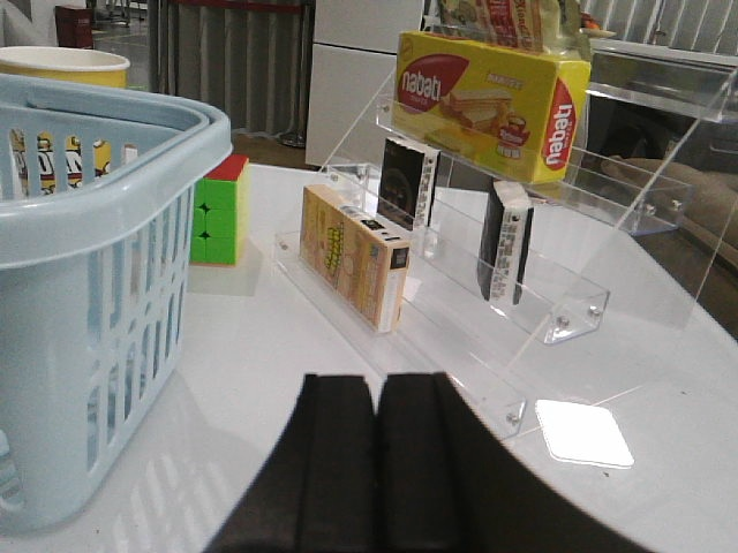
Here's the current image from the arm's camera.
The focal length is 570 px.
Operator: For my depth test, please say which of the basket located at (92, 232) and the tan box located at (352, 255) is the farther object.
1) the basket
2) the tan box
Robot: 2
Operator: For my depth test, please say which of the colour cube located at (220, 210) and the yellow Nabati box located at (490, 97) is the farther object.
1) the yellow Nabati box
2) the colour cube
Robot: 2
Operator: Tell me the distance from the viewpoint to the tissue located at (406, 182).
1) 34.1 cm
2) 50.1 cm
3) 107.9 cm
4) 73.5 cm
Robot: 2
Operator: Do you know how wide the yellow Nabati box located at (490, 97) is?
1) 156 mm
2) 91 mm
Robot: 2
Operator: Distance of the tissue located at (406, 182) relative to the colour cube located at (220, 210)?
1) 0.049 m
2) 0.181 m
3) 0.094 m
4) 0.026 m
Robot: 2
